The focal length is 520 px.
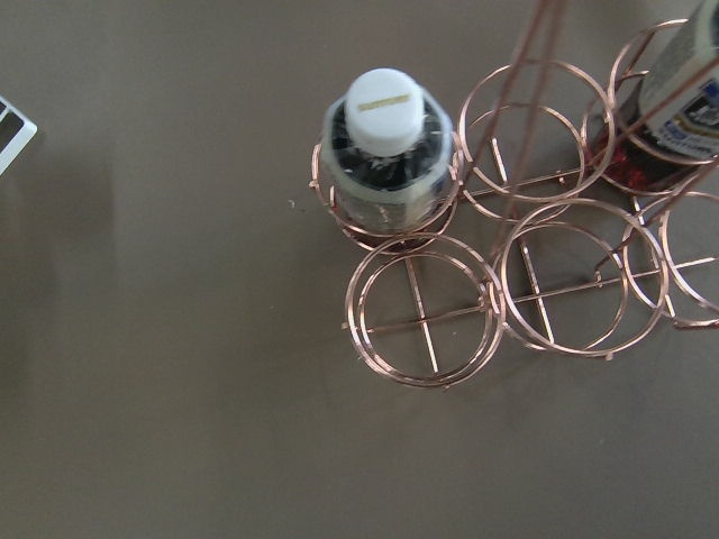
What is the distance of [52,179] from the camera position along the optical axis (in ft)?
1.491

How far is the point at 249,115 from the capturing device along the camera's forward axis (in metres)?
0.444

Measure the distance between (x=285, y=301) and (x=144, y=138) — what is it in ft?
0.630

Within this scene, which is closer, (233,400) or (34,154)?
(233,400)

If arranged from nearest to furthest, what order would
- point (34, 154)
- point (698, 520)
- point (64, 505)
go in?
point (698, 520) → point (64, 505) → point (34, 154)

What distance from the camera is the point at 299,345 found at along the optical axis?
1.336 ft

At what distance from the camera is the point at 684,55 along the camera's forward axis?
25.1cm

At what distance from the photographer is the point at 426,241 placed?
0.408 metres

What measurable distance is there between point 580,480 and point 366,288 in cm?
20.6

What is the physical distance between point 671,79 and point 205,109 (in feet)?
1.142

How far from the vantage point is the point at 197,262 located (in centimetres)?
42.8

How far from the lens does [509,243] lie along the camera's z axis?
0.396 metres

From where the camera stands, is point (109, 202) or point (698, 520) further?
point (109, 202)

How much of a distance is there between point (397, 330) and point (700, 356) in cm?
21.9

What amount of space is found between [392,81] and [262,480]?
1.009ft

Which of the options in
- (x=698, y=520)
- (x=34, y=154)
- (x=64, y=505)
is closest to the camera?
(x=698, y=520)

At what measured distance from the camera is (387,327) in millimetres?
400

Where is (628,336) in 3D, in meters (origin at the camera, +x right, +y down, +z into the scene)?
(0.197, 0.047, 0.384)

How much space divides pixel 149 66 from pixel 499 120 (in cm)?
30.7

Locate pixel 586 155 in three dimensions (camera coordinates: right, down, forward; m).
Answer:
(0.173, -0.089, 0.398)

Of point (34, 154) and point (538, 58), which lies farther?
point (34, 154)

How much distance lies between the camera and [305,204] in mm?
425

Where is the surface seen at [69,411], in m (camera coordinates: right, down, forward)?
(-0.234, 0.112, 0.419)
